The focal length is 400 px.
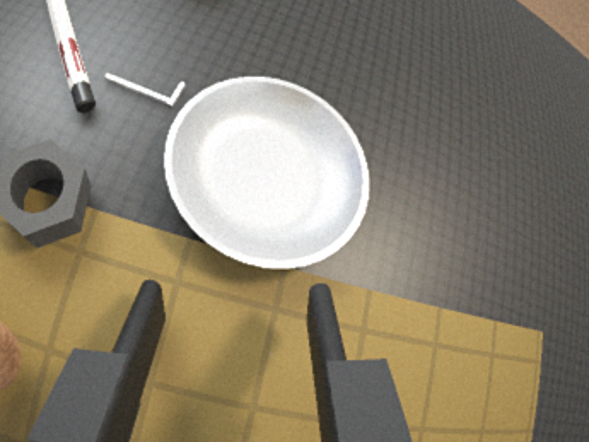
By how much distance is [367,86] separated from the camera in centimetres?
24.4

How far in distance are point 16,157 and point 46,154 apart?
14mm

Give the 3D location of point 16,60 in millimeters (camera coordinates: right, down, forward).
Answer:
(-153, -90, 173)

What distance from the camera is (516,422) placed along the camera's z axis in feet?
0.67

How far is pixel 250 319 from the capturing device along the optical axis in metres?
0.17

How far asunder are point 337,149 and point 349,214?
0.120 feet

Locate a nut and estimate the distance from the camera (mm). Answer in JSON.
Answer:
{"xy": [29, 174], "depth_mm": 150}

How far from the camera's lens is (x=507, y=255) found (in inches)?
9.44

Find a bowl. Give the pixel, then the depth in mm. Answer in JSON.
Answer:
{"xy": [267, 173], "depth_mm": 194}

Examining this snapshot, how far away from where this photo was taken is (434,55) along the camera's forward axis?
280mm

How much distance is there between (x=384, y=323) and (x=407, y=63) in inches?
7.09

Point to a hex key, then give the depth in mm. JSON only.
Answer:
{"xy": [147, 93], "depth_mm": 189}

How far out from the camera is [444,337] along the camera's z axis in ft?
0.67

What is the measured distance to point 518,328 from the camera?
0.732 feet

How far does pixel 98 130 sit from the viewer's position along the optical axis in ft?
0.58

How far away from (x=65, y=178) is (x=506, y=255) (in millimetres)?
254

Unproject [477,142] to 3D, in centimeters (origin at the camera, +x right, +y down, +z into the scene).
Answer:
(13.1, -5.4, 26.3)
